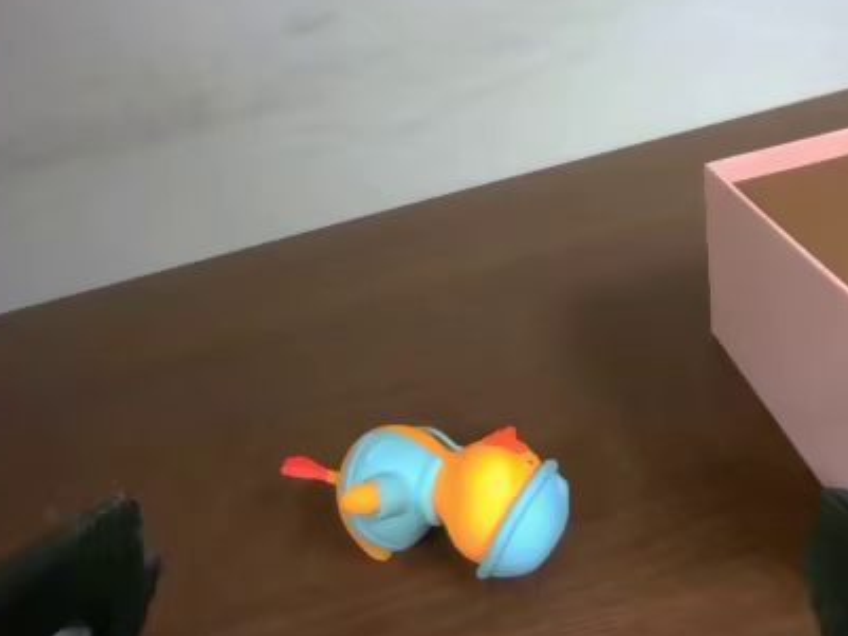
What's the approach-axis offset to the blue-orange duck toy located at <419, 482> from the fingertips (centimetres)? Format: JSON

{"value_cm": 14.3}

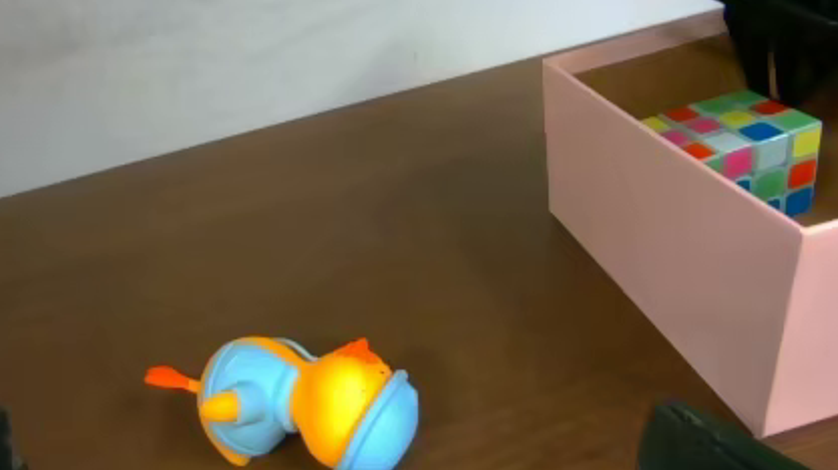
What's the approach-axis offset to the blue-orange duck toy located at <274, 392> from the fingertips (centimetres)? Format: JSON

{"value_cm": 14.3}

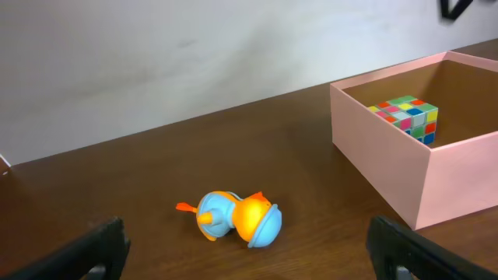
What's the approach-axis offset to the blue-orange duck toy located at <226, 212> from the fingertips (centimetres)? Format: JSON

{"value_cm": 14.3}

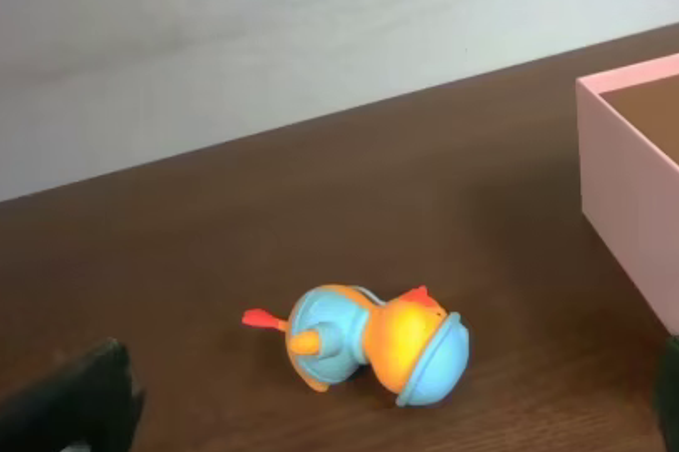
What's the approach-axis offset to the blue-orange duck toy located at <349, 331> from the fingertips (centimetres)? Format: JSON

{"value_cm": 14.3}

